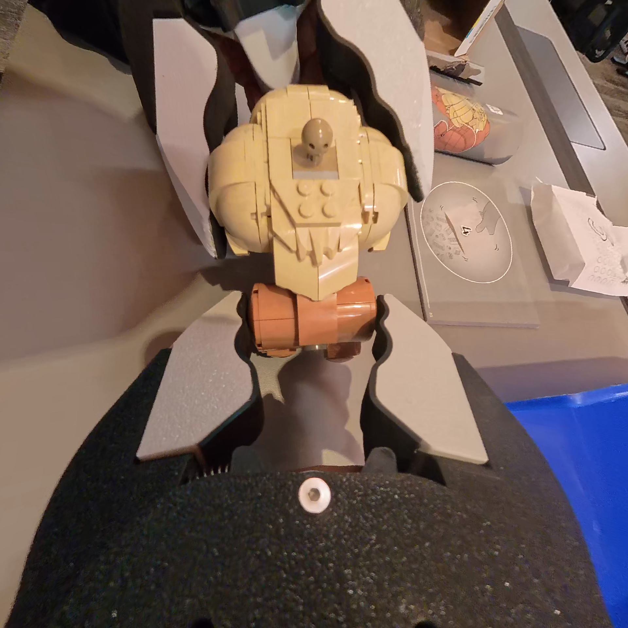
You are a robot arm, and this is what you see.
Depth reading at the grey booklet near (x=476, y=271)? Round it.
25 cm
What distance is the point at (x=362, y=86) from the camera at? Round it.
11 cm
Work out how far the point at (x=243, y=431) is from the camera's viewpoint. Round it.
7 cm
